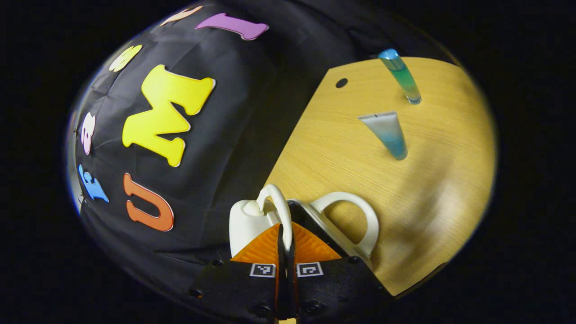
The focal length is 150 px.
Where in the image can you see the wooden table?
(432, 180)

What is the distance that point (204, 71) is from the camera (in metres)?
0.29

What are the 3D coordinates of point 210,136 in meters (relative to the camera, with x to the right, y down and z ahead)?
(-0.236, -0.096, 0.386)

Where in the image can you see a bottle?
(402, 75)

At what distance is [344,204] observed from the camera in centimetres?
23.8

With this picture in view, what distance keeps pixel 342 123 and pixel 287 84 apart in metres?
0.25

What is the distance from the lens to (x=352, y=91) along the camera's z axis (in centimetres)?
32.6

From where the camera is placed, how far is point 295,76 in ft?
1.34

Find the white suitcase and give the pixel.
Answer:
[245, 220]

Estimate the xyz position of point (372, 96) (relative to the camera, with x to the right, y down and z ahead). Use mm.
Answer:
(207, -184, 263)

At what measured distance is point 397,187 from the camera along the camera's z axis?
0.17 m

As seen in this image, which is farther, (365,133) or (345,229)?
(365,133)

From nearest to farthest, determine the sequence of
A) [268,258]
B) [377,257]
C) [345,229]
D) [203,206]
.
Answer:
1. [268,258]
2. [377,257]
3. [345,229]
4. [203,206]

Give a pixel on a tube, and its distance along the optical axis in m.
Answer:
[388,133], 0.130 m

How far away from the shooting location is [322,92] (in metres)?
0.44

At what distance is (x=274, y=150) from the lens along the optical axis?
0.49m

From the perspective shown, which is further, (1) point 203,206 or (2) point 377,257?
(1) point 203,206

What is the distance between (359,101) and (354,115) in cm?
5.3

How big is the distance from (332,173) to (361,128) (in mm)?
132

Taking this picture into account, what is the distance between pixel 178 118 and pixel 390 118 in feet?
1.63

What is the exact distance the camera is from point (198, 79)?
0.30 m
